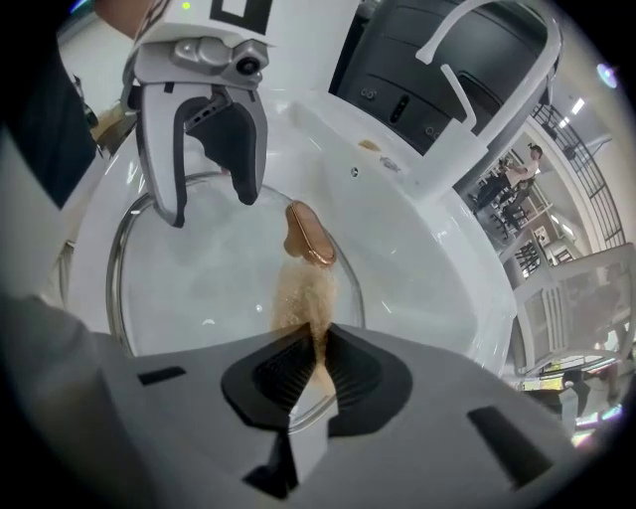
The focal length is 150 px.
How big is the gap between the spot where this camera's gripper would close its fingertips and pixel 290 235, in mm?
78

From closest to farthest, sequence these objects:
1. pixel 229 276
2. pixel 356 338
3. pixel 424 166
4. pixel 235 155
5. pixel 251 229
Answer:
pixel 356 338, pixel 235 155, pixel 424 166, pixel 229 276, pixel 251 229

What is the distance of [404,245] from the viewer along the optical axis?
20.2 cm

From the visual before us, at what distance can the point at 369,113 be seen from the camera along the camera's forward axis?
36.5 cm

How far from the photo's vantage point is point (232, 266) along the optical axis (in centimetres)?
23.5

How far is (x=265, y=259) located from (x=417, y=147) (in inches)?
19.23

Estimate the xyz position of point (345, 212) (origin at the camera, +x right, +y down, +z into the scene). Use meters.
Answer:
(0.047, -0.070, 0.282)

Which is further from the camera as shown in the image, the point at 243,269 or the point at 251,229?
the point at 251,229

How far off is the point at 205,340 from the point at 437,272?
34.3 cm

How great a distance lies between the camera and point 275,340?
77 mm

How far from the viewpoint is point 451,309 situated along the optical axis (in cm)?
15.3

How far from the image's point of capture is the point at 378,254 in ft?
0.811

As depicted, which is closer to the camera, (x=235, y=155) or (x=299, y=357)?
(x=299, y=357)

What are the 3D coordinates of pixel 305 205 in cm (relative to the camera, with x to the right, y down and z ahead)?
(-1.6, -4.5, 15.1)

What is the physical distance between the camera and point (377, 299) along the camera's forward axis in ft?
0.837

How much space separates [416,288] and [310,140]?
363 millimetres

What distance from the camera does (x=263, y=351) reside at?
6.2 centimetres

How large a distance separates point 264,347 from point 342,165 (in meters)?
0.290

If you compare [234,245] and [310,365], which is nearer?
[310,365]

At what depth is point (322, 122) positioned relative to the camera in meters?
0.258

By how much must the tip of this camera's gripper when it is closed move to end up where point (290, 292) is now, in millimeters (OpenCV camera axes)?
(-20, -14, 19)

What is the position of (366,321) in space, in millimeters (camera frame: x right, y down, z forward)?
(78, 128, 236)

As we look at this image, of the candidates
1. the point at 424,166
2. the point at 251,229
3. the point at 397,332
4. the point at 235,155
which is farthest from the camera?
the point at 251,229

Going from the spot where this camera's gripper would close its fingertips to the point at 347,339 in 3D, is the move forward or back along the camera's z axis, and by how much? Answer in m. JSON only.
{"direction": "back", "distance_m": 0.027}

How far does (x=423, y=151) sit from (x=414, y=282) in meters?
0.376

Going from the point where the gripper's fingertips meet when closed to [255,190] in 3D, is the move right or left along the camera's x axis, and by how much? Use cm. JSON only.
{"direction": "left", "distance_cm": 5.9}

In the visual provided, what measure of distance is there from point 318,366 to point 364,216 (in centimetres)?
22.7
